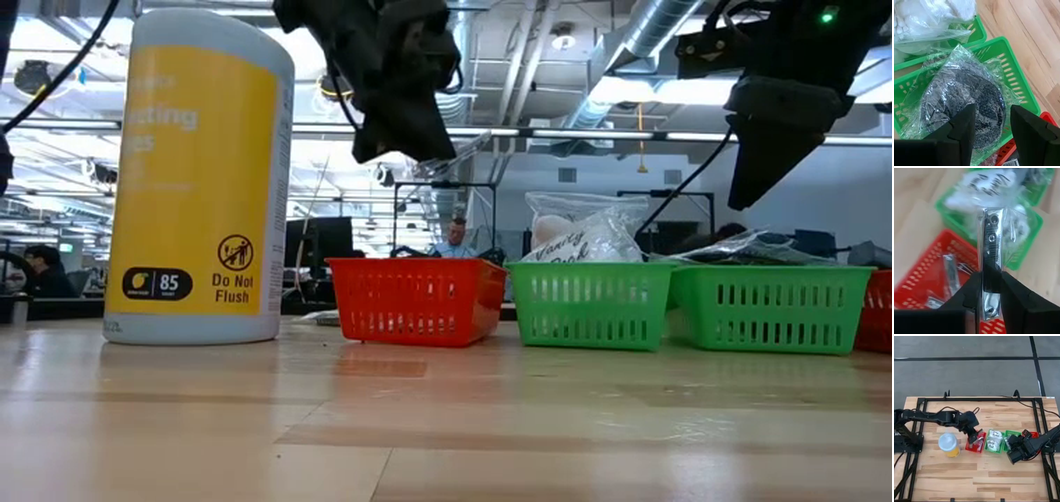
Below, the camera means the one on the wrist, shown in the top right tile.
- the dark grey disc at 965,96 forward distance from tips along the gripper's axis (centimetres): 3.4
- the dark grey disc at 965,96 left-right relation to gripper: left
